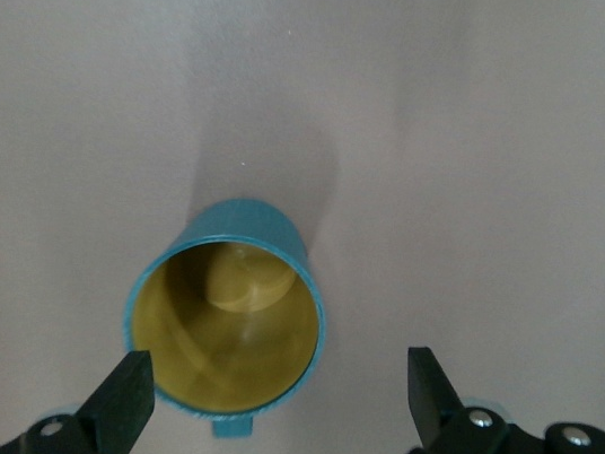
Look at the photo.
Operator: Am I, at my fingertips, closer than 50 mm to the cup? Answer yes or no.
Robot: no
